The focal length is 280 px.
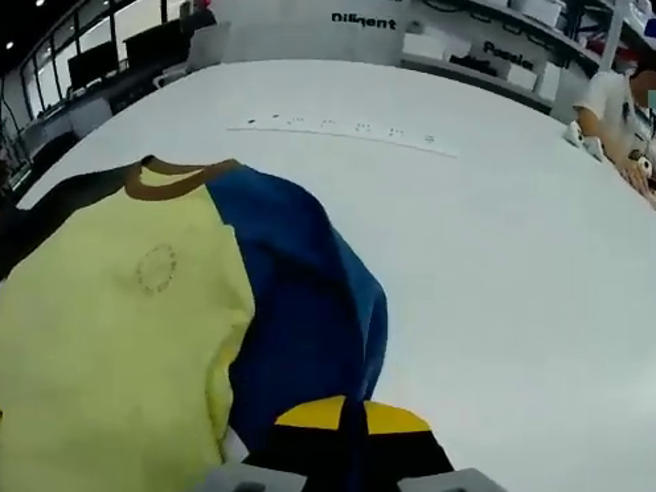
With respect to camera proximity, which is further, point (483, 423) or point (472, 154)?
point (472, 154)

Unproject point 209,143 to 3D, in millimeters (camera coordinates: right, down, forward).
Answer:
(-142, -125, 298)

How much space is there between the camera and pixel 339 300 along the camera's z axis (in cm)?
13.3

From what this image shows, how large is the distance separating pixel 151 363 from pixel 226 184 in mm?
148

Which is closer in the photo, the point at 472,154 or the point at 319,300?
the point at 319,300

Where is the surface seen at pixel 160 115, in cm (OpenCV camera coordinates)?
(-31.2, -24.8, 41.0)

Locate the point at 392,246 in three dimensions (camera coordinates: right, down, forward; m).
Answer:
(0.043, 0.000, 0.186)

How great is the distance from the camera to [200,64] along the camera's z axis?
1587 mm

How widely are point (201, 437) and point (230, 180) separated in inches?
7.39

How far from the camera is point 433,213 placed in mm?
212

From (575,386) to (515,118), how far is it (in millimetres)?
609

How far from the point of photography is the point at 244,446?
0.318ft

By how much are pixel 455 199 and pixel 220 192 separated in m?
0.201

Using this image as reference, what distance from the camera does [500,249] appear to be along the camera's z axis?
7.41 inches

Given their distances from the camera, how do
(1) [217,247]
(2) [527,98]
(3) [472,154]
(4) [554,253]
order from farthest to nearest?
1. (2) [527,98]
2. (3) [472,154]
3. (4) [554,253]
4. (1) [217,247]

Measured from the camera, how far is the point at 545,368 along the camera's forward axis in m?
0.120

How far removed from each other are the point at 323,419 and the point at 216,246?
0.128 meters

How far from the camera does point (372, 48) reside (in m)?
1.941

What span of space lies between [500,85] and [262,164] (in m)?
1.985

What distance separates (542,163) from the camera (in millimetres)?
325

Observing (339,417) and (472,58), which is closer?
(339,417)

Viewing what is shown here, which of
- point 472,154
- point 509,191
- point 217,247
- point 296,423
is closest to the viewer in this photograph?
point 296,423

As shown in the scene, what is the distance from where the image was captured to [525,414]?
10.3 centimetres
